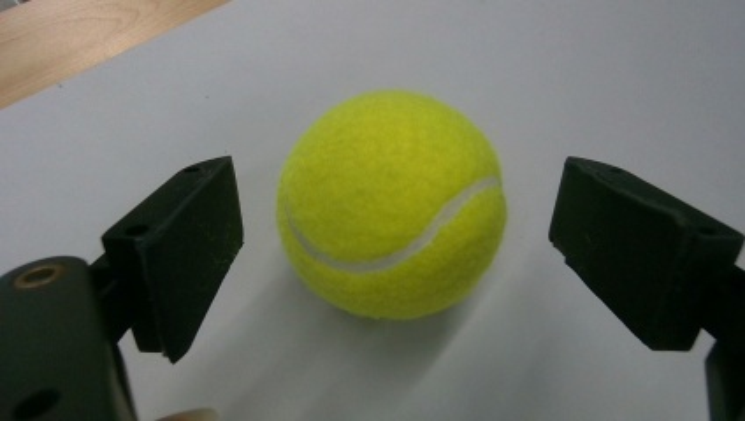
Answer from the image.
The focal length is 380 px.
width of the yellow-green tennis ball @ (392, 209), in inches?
2.3 in.
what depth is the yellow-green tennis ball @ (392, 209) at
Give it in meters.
0.084 m.
